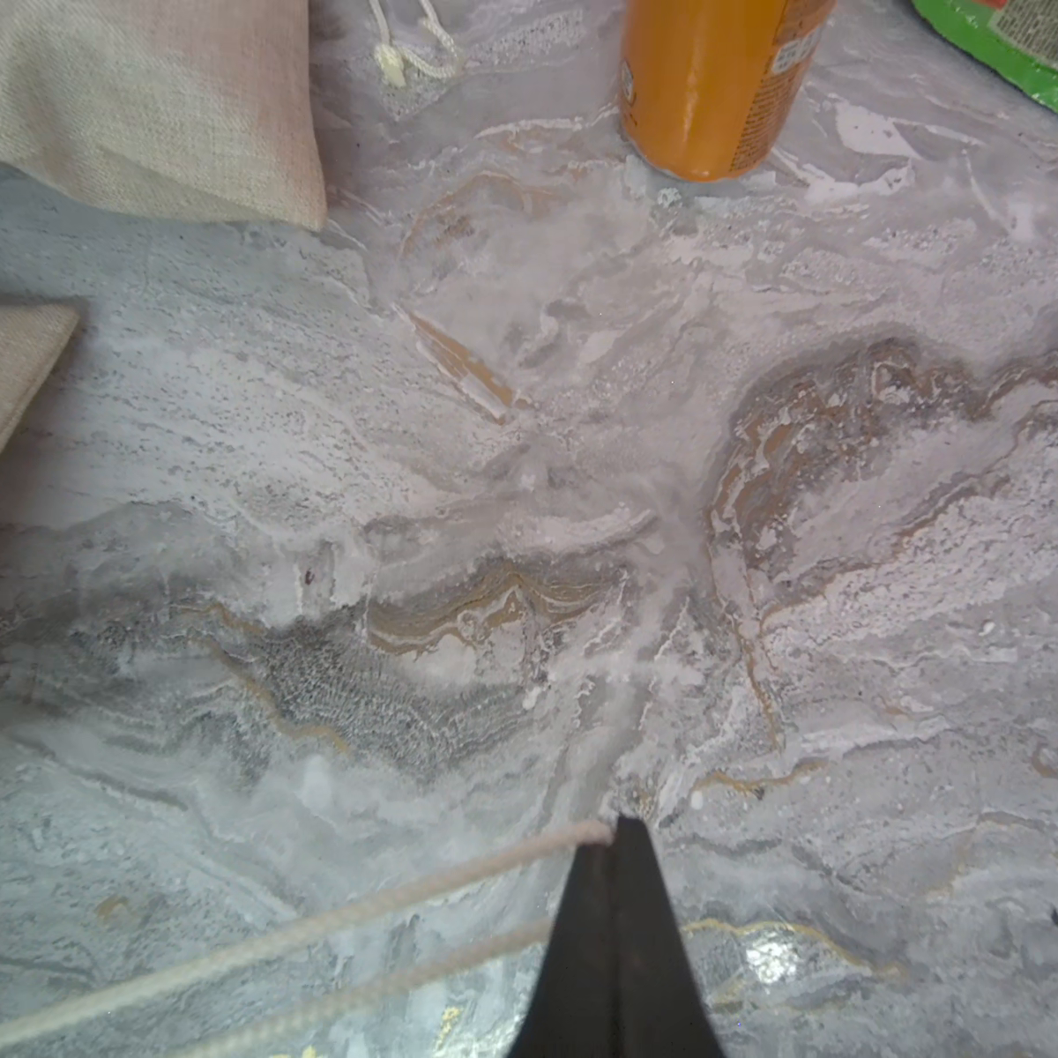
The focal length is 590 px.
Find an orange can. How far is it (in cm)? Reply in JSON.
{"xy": [713, 56], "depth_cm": 17.7}
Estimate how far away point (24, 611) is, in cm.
19.3
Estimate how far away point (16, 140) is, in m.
0.17
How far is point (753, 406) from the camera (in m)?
0.22
